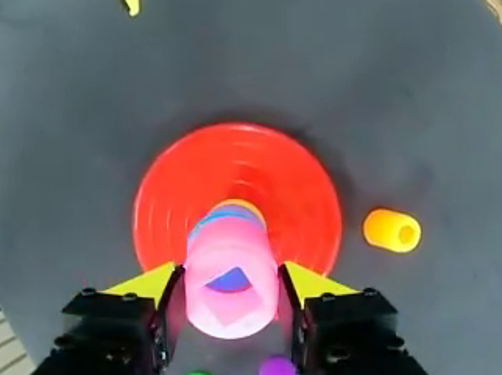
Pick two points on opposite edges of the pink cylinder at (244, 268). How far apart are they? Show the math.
Real size ≈ 3.1 cm
Endpoints: (185, 273), (277, 266)
Apparent size = √((277 − 185)² + (273 − 266)²) = 92 px
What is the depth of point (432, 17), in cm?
28.0
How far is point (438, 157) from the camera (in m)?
0.266
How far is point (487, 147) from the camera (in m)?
0.263
